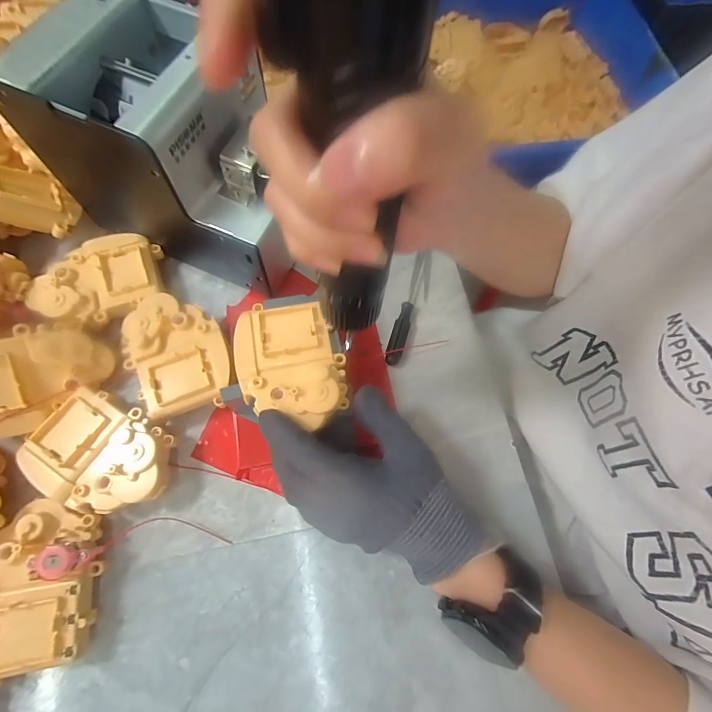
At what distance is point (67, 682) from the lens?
0.809 ft

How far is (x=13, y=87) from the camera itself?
22.4 centimetres

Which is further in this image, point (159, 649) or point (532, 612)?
point (159, 649)

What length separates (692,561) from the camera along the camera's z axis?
0.212 m

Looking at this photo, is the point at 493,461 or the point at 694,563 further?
the point at 493,461

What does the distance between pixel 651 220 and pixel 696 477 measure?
14.3 cm

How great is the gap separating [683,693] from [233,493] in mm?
307

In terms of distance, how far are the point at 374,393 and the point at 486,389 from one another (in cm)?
12.0

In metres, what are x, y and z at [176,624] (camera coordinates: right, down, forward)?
(-0.123, 0.183, 0.258)

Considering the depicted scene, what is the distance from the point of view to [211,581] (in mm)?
268

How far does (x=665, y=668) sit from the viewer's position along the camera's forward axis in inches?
9.13

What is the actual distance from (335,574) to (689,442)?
234mm

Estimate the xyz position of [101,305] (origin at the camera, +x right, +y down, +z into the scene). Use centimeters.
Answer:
(-20.7, -4.1, 30.7)

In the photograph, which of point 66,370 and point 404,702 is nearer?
point 404,702

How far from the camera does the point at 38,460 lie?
0.862 ft

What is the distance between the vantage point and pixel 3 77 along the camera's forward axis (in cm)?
22.4

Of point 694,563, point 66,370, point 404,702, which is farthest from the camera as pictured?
point 66,370

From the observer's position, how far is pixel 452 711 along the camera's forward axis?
0.807 ft

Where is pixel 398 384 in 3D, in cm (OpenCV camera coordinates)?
(3.6, 2.4, 32.2)

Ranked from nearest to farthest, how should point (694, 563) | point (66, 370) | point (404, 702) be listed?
point (694, 563), point (404, 702), point (66, 370)

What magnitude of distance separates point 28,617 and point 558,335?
41.7 centimetres

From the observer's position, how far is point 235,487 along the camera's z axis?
11.37 inches

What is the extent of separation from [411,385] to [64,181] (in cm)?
33.3
